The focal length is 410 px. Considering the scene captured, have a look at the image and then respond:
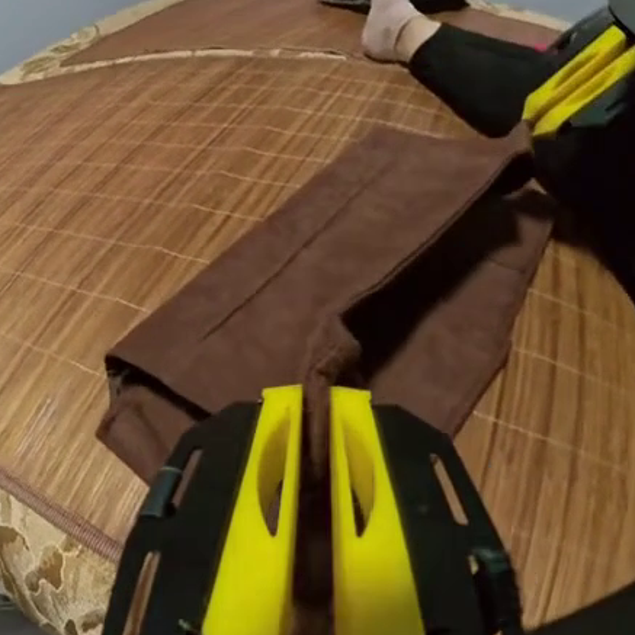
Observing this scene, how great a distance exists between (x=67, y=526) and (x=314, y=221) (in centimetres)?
34.4

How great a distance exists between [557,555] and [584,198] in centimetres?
40.8

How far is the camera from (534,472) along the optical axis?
26.9 centimetres

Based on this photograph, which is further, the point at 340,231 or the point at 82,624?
the point at 340,231

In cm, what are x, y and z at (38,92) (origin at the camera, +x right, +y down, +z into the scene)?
(-70.3, -62.3, 85.3)

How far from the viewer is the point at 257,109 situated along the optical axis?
24.16 inches

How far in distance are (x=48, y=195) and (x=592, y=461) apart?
723 millimetres

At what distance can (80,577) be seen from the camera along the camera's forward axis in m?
0.23

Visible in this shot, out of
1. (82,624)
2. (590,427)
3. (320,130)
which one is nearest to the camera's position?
(82,624)

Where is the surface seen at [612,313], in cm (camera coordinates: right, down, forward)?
(30.6, -1.8, 36.8)

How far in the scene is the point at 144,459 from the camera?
25.7cm

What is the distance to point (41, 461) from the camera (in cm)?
27.7

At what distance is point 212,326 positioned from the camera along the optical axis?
322 millimetres

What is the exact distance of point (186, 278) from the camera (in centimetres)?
39.7

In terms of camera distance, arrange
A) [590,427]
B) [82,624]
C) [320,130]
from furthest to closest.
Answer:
[320,130], [590,427], [82,624]

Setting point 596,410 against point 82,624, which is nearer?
point 82,624

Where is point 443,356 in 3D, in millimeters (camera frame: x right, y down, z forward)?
(101, 29, 319)

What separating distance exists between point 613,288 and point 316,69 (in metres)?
0.62

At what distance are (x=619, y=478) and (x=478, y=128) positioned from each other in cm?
51.4

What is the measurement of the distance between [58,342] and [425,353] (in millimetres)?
338

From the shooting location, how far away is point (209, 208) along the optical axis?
18.30 inches

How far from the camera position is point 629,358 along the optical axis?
336 millimetres

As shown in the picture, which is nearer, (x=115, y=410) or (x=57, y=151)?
(x=115, y=410)
